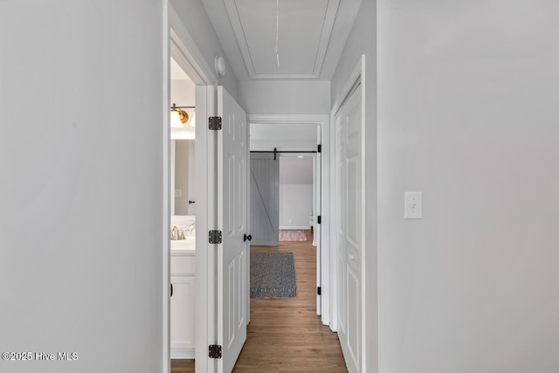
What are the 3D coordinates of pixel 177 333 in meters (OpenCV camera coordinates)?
(-0.79, 1.15, 2.34)

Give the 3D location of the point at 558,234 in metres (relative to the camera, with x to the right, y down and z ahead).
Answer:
(1.36, 0.23, 1.46)

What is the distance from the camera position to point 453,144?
146 centimetres

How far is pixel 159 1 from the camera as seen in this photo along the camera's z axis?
1.19 m

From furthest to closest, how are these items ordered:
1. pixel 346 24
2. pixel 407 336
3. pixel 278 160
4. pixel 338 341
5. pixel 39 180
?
pixel 278 160 → pixel 338 341 → pixel 346 24 → pixel 407 336 → pixel 39 180

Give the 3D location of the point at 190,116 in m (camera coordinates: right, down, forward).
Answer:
(-0.84, -0.66, 2.83)

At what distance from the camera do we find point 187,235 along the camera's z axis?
2801 millimetres

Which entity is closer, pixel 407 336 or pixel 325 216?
pixel 407 336

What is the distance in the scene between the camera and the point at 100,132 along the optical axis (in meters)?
0.81

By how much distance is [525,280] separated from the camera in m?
1.46

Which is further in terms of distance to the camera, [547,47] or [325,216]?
[325,216]

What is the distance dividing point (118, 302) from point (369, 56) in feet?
5.16

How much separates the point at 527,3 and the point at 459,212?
1.07 meters

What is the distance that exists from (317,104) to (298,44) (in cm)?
83

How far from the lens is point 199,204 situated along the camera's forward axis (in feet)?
6.47

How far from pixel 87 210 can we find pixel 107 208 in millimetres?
83

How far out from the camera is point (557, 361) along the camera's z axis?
1.46 m

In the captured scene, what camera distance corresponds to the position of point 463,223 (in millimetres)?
1463

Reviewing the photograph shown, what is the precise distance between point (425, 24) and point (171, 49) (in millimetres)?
1240

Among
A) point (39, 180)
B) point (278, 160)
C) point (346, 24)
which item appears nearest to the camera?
point (39, 180)

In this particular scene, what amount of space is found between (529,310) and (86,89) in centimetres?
203

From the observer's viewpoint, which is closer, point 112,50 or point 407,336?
point 112,50

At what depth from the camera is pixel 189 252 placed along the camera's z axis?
2289 millimetres
